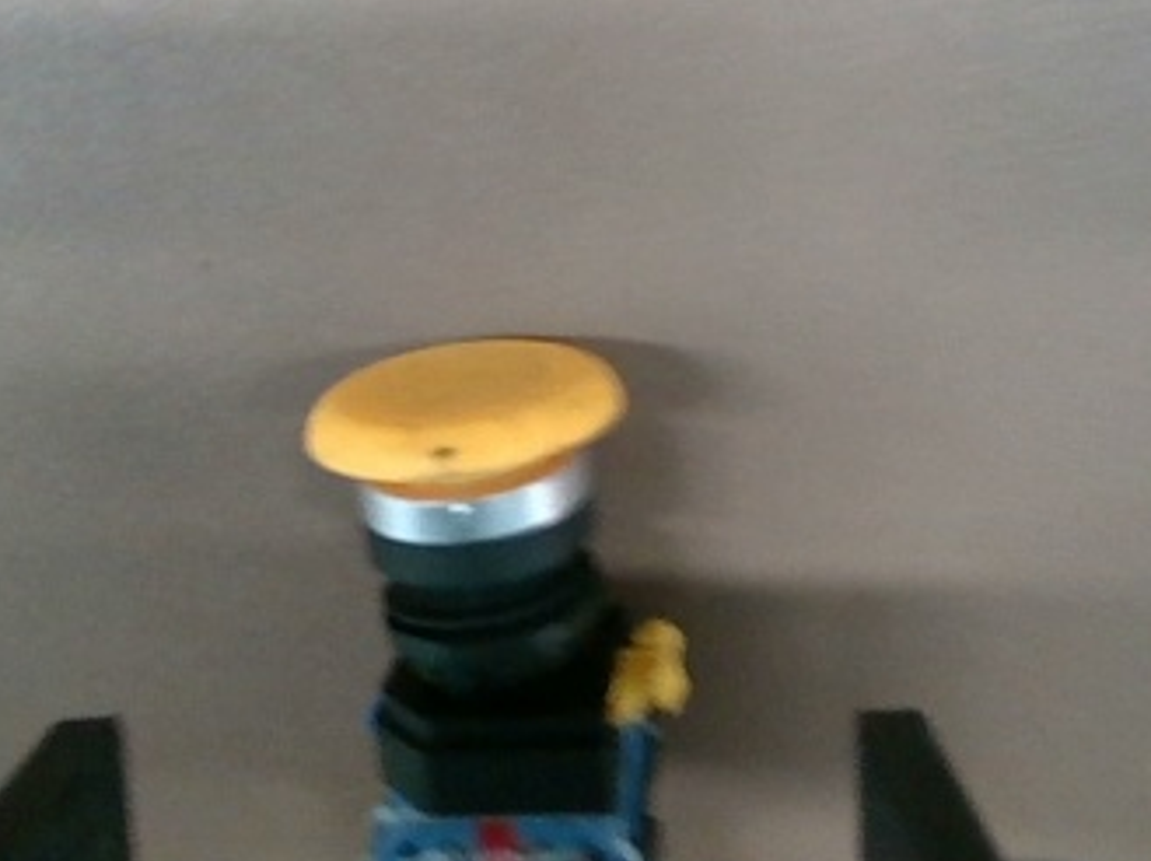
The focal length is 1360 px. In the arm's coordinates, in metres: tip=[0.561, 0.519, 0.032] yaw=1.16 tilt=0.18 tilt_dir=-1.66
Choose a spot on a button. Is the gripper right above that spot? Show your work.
Button: pixel (470, 670)
Where the gripper would land: (496, 733)
Error right in the picture ≈ -0.004 m
Error up in the picture ≈ 0.007 m
Picture right, in the arm's axes = (cos(yaw), sin(yaw)) = (cos(1.16), sin(1.16)) = (0.399, 0.917)
Picture up, in the arm's axes = (-sin(yaw), cos(yaw)) = (-0.917, 0.399)
Move = error right * picture right + error up * picture up = -0.004 * (0.399, 0.917) + 0.007 * (-0.917, 0.399) = (-0.008, -0.001) m
Goal = tip + move = (0.561, 0.519) + (-0.008, -0.001) = (0.553, 0.518) m
Distance to move = sqrt((-0.008)^2 + (-0.001)^2) = 0.008 m
Lined up (within 0.02 m)? 0.008 < 0.02, so yes
